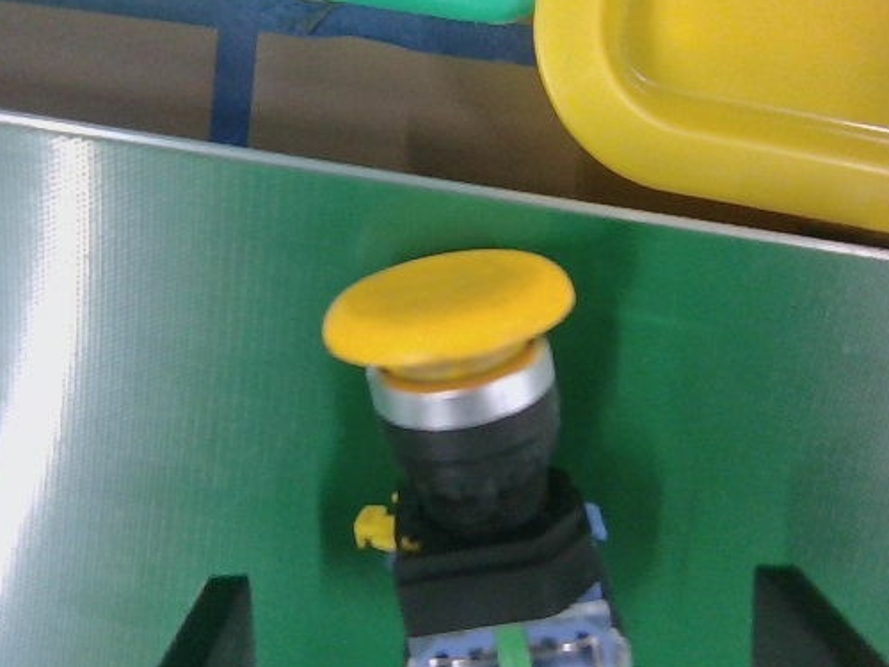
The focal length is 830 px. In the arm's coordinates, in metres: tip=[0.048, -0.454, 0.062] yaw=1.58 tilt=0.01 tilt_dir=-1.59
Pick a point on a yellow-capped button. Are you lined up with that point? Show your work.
Yellow-capped button: at (450, 313)
Where the gripper would land: (496, 589)
Error right in the image ≈ -0.007 m
Error up in the image ≈ 0.058 m
Image right, in the arm's axes = (cos(yaw), sin(yaw)) = (cos(1.58), sin(1.58)) = (-0.009, 1.000)
Image up, in the arm's axes = (-sin(yaw), cos(yaw)) = (-1.000, -0.009)
Move = error right × image right + error up × image up = -0.007 × (-0.009, 1.000) + 0.058 × (-1.000, -0.009) = (-0.058, -0.008) m
Target = tip + move = (0.048, -0.454) + (-0.058, -0.008) = (-0.010, -0.462) m
Distance to move = √((-0.058)² + (-0.008)²) = 0.059 m
Lined up (within 0.02 m)? 0.059 ≥ 0.02, so no
